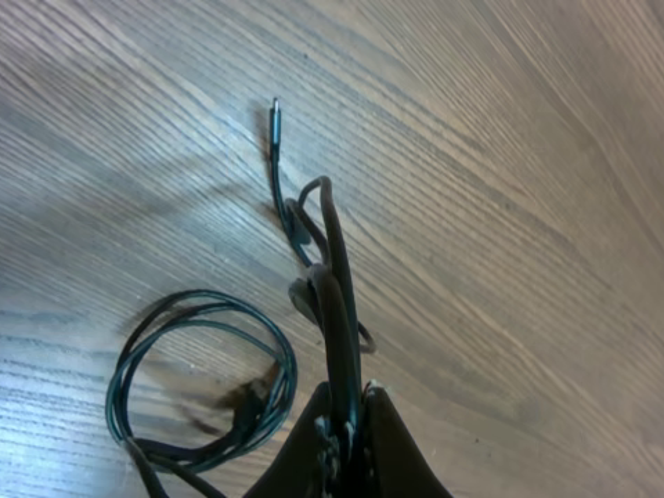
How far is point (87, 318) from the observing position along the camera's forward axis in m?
0.298

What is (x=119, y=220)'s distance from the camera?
295 millimetres

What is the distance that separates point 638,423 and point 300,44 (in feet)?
2.115

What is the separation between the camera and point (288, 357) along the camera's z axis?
0.359m

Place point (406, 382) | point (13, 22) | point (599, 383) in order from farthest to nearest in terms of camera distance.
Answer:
point (599, 383)
point (406, 382)
point (13, 22)

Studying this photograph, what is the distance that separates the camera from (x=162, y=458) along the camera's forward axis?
332 mm

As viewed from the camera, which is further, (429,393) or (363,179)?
(429,393)

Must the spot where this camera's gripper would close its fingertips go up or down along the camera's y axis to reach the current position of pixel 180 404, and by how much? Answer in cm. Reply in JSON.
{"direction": "down", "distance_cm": 7.9}

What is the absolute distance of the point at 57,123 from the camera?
0.894ft

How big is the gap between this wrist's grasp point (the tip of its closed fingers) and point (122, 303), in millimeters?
253

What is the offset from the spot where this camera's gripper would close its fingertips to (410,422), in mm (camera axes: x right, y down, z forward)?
(69, 131, 327)

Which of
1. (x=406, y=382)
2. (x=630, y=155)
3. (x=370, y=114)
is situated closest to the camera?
(x=370, y=114)

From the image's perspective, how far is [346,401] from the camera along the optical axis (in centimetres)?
8.1

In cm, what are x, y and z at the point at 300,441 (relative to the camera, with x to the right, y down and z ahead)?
(-0.5, 2.9, 6.8)

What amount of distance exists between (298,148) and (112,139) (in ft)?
0.395

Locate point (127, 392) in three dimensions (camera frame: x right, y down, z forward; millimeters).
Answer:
(-139, 98, 315)

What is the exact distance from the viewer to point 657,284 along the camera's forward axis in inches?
21.57

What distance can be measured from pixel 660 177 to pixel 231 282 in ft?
1.682

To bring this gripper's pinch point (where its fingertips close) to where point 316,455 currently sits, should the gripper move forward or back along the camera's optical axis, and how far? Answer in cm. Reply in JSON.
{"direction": "back", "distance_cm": 3.1}

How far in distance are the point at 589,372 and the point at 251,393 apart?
0.413 m

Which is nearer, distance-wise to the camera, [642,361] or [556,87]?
[556,87]

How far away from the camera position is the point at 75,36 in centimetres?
26.9

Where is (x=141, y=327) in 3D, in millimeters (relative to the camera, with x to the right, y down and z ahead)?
(-128, 53, 312)

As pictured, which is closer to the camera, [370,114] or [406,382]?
[370,114]

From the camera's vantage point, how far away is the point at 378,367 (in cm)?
39.5

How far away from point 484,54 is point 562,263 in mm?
234
